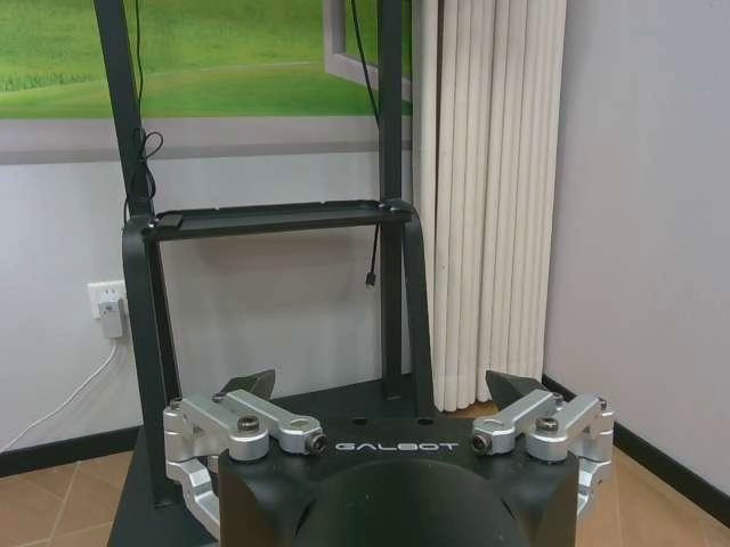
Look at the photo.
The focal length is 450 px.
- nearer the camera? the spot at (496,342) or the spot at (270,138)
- It's the spot at (270,138).
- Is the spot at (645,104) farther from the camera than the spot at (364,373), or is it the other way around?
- The spot at (364,373), by depth.
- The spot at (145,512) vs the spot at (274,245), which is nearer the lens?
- The nearer one is the spot at (145,512).
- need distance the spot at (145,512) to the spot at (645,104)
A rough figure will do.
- Roughly 1.25 m.
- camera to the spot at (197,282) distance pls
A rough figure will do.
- The camera is 1.04 m from the spot at (197,282).
